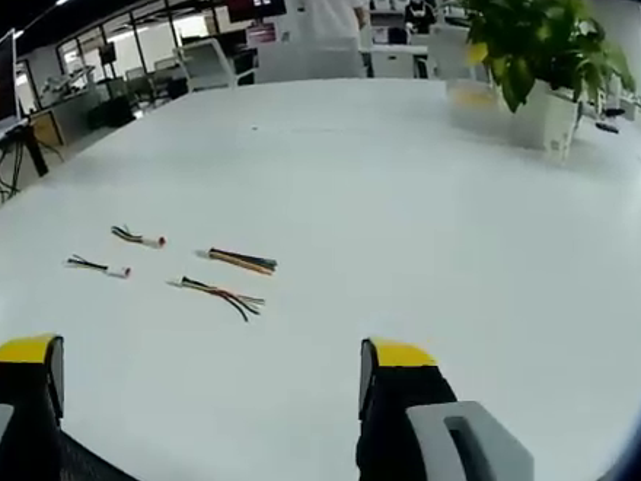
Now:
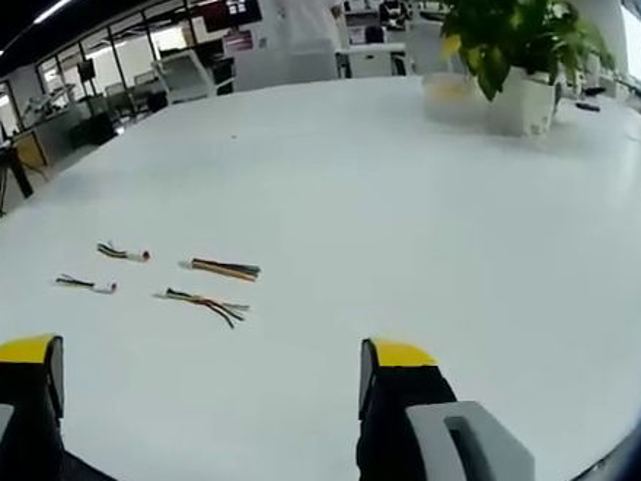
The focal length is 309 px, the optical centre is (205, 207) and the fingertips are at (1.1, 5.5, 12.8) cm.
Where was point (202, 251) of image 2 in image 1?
[220, 242]
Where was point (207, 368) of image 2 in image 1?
[219, 360]
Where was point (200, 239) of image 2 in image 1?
[217, 229]
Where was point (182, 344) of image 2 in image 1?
[195, 334]
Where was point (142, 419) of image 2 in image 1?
[148, 409]
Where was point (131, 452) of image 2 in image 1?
[134, 443]
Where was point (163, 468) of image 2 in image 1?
[164, 462]
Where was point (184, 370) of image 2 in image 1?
[195, 361]
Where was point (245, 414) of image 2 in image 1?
[254, 409]
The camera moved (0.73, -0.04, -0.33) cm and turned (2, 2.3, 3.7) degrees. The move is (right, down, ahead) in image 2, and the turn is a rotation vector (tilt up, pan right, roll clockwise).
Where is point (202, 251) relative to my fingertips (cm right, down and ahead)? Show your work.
Same point in image 1: (220, 242)
Lens distortion: small
Without the rotation = (220, 242) rotated by (-2, -2.3, -3.7) degrees = (210, 252)
Shift in x = 210 - 202 = 8 px, too small to triangulate
Depth ≈ 32.3 cm
Right of the camera = (x - centre x) × depth / focal length = (202 - 205) × 32.3 / 309 = -0.3 cm
Down from the camera = (y - centre y) × depth / focal length = (251 - 207) × 32.3 / 309 = 4.6 cm
From the fingertips = (right, down, depth) - fingertips = (-0.3, 4.6, 32.3) - (1.1, 5.5, 12.8) = (-1.4, -0.9, 19.5) cm
Would the fingertips close on that exact spot? no
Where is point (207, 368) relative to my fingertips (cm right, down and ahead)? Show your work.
Same point in image 1: (219, 360)
Lens distortion: too large to triangulate
Depth ≈ 19.9 cm
Right of the camera ≈ 0.2 cm
Down from the camera ≈ 11.4 cm
From the fingertips = (right, down, depth) - fingertips = (0.2, 11.4, 19.9) - (1.1, 5.5, 12.8) = (-0.9, 5.9, 7.1) cm
Would the fingertips close on that exact spot? no
